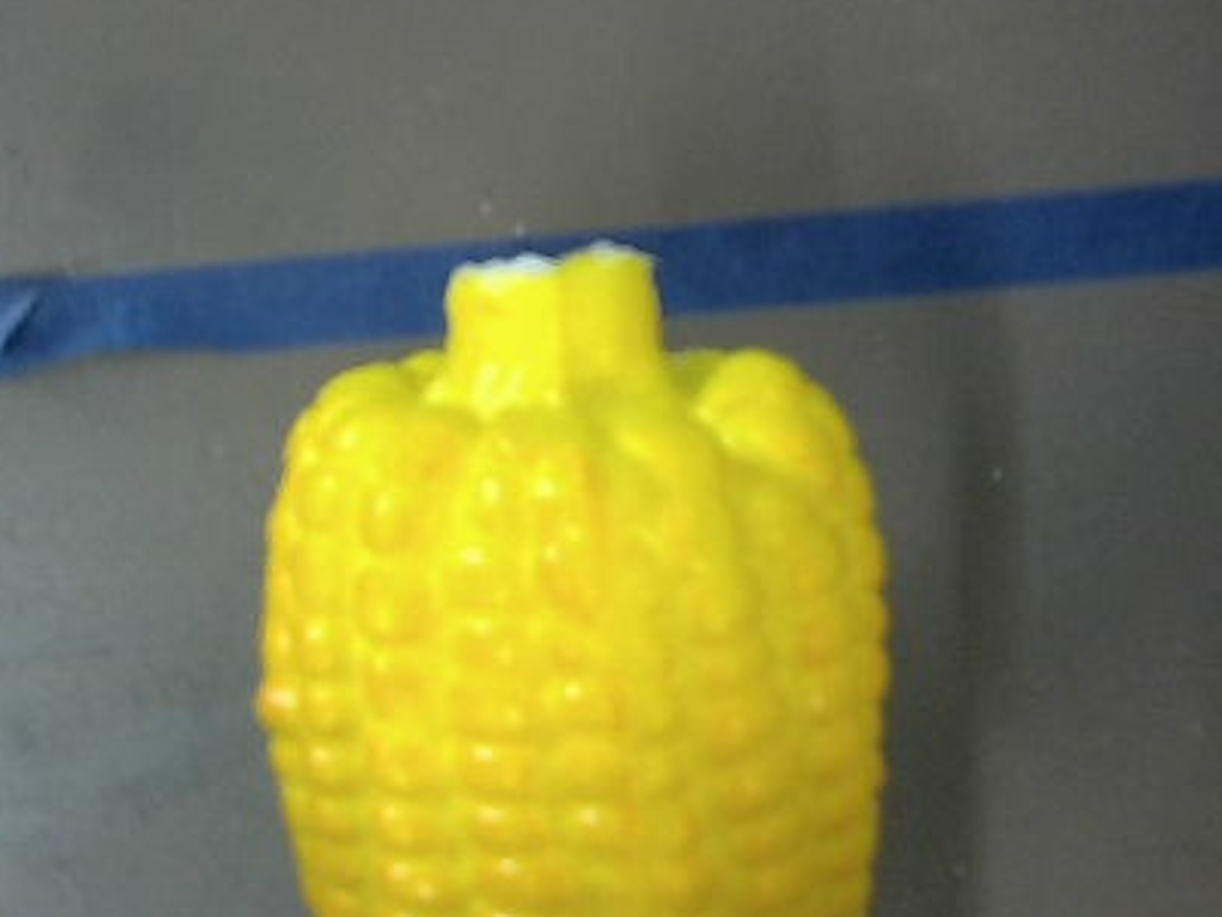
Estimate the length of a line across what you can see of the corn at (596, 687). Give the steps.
Physical size ≈ 4.4 cm
Edge pixels: (261, 687), (881, 687)
Size in pixels = 881 - 261 = 620 px
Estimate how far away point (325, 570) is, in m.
0.098
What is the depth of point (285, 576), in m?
0.101
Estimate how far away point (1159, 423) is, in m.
0.161
